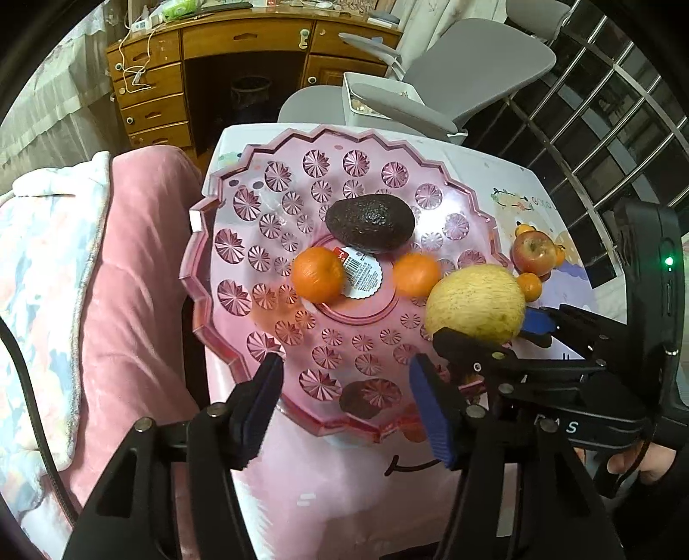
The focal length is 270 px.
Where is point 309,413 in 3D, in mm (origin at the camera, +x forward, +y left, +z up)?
(136, 19, -67)

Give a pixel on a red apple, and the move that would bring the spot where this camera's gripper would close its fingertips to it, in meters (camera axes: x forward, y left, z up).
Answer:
[533,253], offset (0.142, -0.242, 0.084)

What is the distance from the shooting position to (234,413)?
0.245 ft

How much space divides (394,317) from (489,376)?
0.449 ft

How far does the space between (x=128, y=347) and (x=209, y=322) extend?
11.36 inches

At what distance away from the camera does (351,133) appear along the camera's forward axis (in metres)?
0.24

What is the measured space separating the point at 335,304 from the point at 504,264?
0.17m

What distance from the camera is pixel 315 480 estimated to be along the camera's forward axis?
176 mm

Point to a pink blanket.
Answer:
(129, 302)

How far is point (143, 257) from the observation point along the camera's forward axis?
34.6 cm

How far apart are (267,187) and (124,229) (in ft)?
1.07

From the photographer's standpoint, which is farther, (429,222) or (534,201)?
(534,201)

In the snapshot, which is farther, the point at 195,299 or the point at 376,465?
the point at 376,465

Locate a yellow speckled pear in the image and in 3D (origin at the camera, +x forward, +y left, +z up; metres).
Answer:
[476, 302], at (0.139, -0.077, -0.006)

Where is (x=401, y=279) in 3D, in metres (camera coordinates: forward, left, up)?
(0.224, -0.050, 0.011)

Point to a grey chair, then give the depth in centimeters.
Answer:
(452, 78), 49.6 centimeters

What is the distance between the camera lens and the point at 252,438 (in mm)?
73

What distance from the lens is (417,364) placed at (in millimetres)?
107

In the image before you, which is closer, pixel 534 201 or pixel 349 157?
pixel 349 157

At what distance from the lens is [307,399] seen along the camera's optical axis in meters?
0.15

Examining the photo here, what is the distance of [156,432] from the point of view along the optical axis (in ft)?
0.20

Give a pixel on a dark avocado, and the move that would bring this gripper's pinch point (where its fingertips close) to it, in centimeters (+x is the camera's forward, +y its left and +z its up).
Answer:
(369, 223), offset (8.9, -2.3, 9.3)

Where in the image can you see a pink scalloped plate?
(241, 224)
